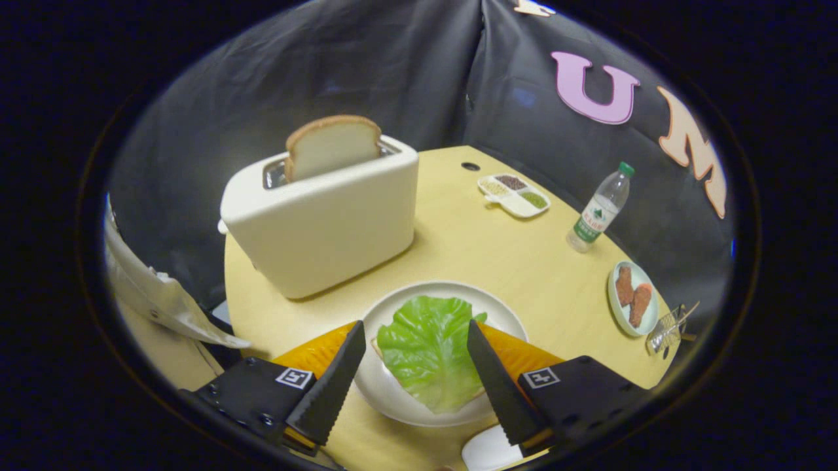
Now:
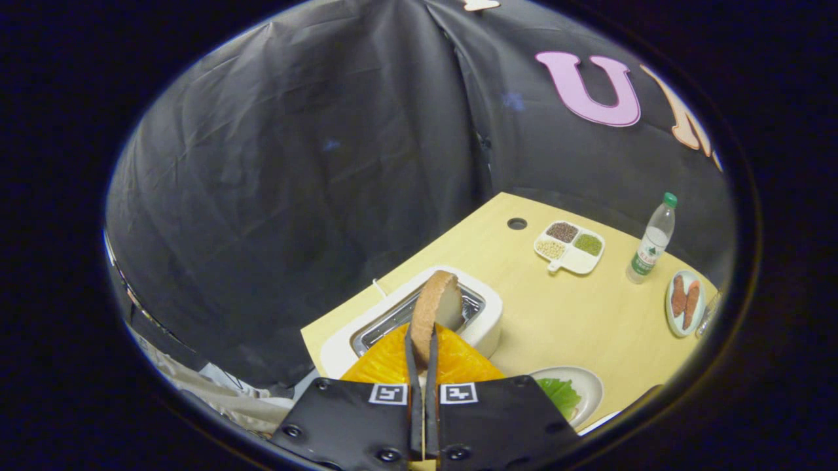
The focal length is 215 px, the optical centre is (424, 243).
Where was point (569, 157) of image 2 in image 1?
[544, 132]
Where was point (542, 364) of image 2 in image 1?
[457, 279]
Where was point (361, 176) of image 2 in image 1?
[346, 99]
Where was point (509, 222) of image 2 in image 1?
[464, 164]
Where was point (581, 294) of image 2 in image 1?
[514, 231]
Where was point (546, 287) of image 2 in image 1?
[479, 215]
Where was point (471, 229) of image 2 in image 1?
[424, 160]
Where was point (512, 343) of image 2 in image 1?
[428, 250]
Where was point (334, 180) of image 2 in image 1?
[321, 97]
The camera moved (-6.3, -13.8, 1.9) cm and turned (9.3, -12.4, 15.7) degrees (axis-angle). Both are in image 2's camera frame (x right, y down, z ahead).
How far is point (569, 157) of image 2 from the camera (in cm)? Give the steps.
Match in image 1: (544, 132)
Lens distortion: too large to triangulate
Depth ≈ 50.6 cm
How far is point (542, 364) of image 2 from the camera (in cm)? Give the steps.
Match in image 1: (457, 279)
Lens distortion: too large to triangulate
Depth ≈ 25.2 cm
